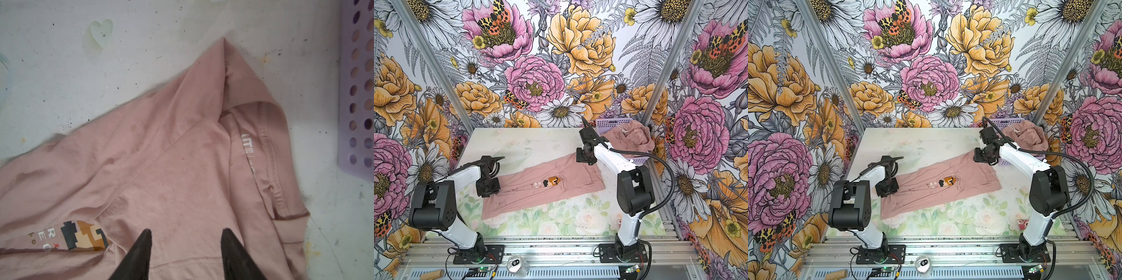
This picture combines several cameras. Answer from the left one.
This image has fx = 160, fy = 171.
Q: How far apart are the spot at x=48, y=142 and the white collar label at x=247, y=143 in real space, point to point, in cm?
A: approx. 28.1 centimeters
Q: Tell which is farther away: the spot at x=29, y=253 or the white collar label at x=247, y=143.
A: the spot at x=29, y=253
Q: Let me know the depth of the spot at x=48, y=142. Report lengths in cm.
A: approx. 23.3 centimeters
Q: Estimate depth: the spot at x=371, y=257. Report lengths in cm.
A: approx. 16.2 centimeters
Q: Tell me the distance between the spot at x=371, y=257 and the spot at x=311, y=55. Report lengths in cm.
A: approx. 21.0 centimeters
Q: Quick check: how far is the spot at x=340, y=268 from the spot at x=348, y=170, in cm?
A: approx. 10.7 centimeters
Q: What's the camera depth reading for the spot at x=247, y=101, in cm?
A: approx. 17.7 centimeters
